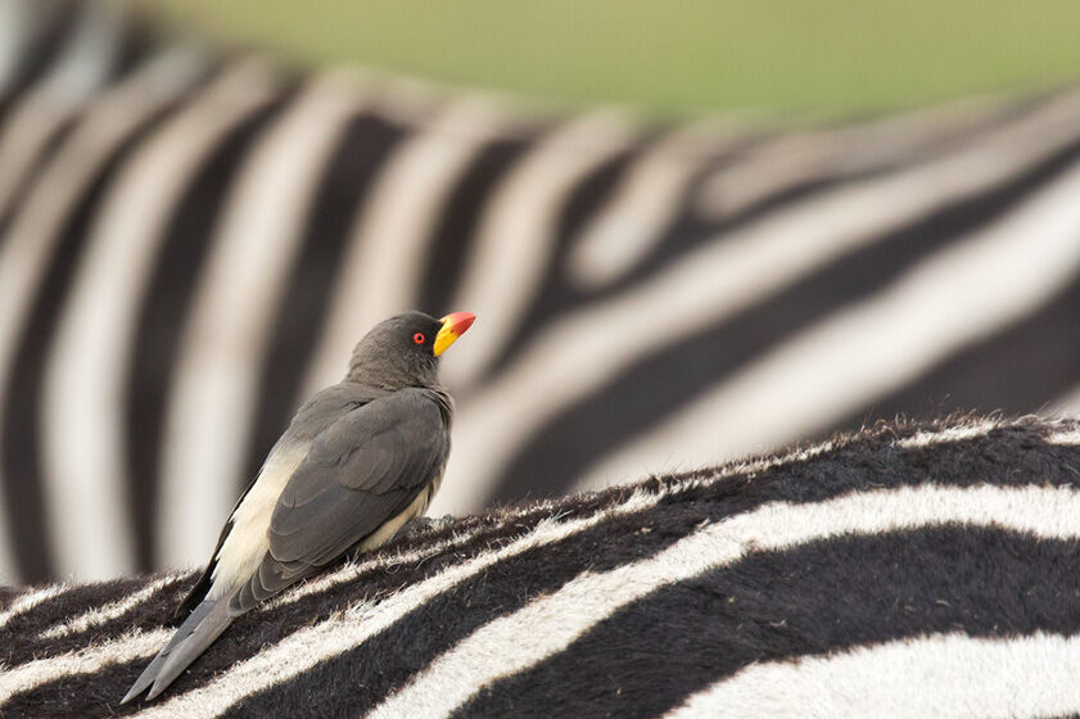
Question: Give me the width of the bird seen at (329,482), please.
Answer: Something like 5.3 cm.

Question: Can you estimate how long the bird seen at (329,482) is?
Answer: Probably 18.5 cm.

